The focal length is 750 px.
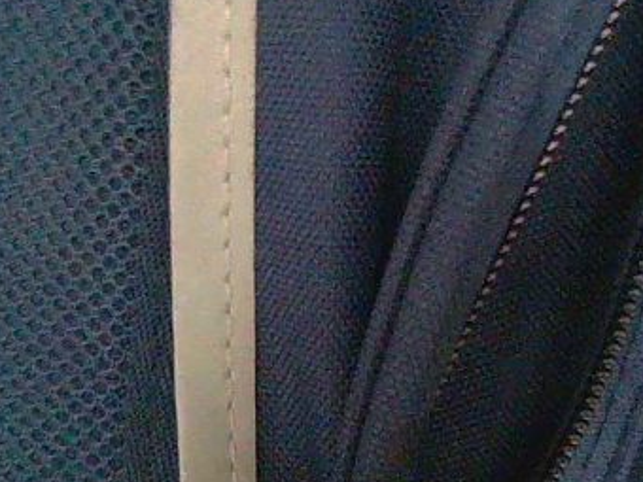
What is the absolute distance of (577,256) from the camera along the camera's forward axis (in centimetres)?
9.2

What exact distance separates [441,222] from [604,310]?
3.2 cm

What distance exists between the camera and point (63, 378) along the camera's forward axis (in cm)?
9.1

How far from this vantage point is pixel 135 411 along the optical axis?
0.297ft

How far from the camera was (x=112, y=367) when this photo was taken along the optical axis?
0.091 meters

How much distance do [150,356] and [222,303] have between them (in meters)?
0.012

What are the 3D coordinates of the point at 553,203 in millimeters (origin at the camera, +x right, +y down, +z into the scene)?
(29, -5, 91)

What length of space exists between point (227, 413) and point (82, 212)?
2.9 cm

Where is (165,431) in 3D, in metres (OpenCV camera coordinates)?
(-0.019, 0.023, 0.090)

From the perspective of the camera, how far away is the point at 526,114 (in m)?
0.072

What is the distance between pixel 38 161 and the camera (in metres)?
0.088

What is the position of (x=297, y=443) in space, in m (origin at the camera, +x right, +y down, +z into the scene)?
(-0.003, 0.025, 0.090)

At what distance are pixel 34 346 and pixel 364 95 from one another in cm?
4.9

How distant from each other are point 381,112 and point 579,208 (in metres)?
0.028

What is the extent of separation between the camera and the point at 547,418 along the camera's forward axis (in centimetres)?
9.5

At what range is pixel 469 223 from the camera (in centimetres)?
7.2

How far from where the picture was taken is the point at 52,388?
9.1cm
